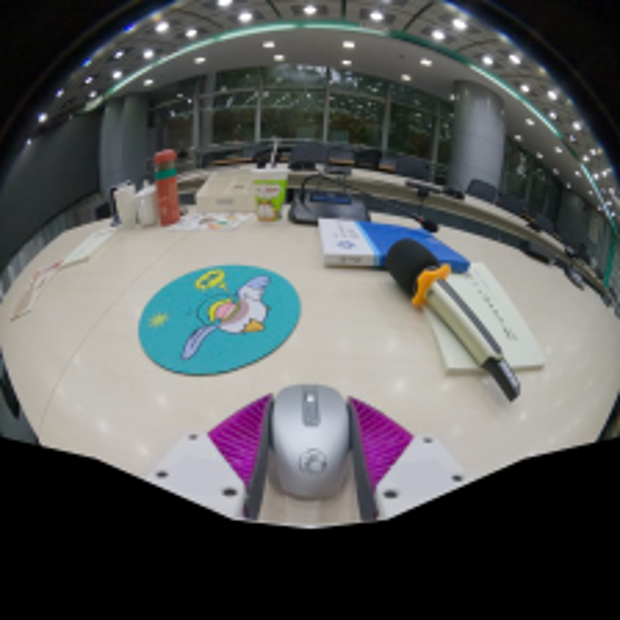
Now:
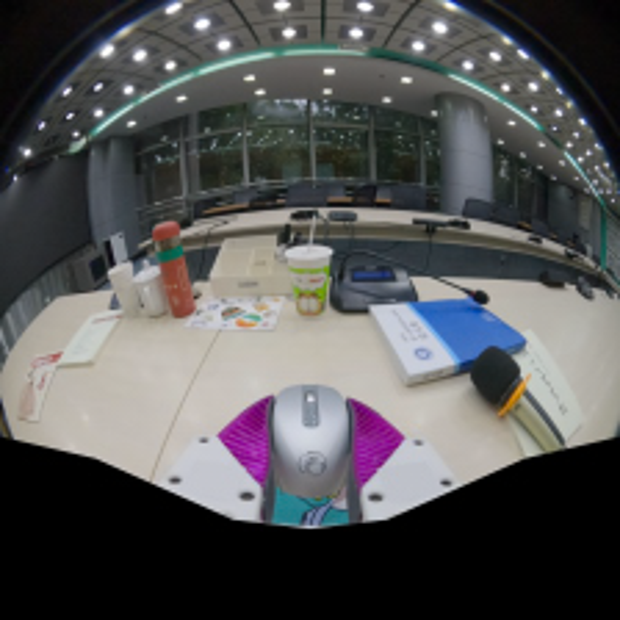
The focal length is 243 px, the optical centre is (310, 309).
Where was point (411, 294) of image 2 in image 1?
[362, 217]
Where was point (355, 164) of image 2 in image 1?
[371, 134]
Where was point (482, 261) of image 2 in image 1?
hidden
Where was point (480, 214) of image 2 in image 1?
[483, 195]
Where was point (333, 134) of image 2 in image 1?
[351, 103]
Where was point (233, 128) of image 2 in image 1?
[251, 88]
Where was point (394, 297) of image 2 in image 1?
[344, 216]
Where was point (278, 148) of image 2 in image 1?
[294, 110]
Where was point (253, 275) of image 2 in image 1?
[230, 194]
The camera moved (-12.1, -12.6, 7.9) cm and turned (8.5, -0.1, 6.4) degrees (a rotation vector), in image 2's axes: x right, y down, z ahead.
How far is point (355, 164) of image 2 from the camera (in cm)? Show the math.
Same point in image 1: (371, 134)
Lens distortion: too large to triangulate
Estimated depth ~ 444.7 cm
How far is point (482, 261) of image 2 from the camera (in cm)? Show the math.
Same point in image 1: hidden, so can't triangulate
Estimated depth ~ 287.3 cm
